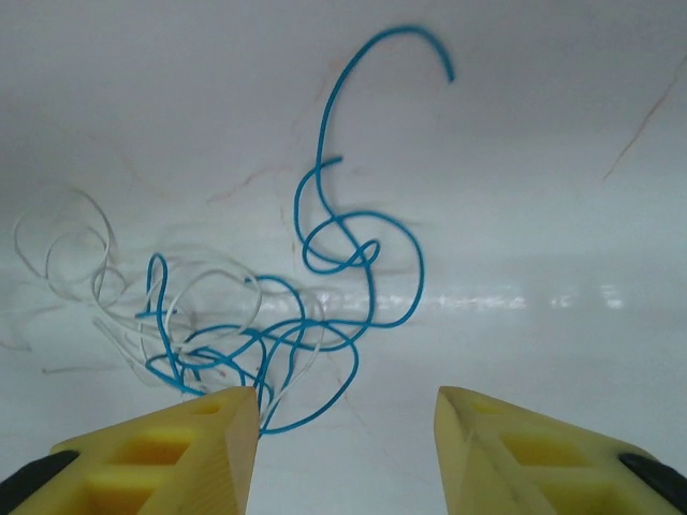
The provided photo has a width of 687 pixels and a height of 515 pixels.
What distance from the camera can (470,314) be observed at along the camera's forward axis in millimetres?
177

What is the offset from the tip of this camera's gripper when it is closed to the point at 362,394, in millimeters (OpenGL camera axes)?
(9, -34, -114)

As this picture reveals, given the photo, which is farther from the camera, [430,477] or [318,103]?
[430,477]

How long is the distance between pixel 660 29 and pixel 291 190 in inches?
5.24

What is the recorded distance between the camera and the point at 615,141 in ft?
0.455

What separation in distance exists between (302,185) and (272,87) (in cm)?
3.9

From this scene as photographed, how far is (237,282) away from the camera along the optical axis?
202 mm

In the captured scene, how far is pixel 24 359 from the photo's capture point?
0.891ft

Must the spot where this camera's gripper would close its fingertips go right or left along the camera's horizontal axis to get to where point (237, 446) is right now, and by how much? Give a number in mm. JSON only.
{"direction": "left", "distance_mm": 21}

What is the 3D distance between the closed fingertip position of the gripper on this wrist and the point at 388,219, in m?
0.092

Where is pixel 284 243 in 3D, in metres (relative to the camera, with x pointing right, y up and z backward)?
(-0.025, 0.006, -0.187)

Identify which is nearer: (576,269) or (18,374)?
(576,269)

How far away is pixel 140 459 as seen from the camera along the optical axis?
0.234ft

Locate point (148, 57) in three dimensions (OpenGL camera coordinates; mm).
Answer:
(-78, 82, -170)

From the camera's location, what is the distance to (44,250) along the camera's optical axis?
0.749ft

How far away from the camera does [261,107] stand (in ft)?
0.545

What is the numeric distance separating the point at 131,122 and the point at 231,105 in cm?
5.0

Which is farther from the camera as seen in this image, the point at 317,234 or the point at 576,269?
the point at 317,234

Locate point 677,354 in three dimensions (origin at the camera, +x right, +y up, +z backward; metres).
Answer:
(0.129, -0.037, -0.160)

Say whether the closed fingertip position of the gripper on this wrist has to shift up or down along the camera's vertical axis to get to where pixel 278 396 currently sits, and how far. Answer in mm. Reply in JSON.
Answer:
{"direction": "down", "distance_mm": 40}

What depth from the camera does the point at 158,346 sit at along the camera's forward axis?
23.3 cm

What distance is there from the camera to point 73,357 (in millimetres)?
257

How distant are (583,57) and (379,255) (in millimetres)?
98

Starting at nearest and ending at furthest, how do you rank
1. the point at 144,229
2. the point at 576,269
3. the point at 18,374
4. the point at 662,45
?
the point at 662,45, the point at 576,269, the point at 144,229, the point at 18,374

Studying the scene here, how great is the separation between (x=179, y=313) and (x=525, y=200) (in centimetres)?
17.3

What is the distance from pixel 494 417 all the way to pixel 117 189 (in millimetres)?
193

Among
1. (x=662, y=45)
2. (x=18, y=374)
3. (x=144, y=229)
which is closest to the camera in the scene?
(x=662, y=45)
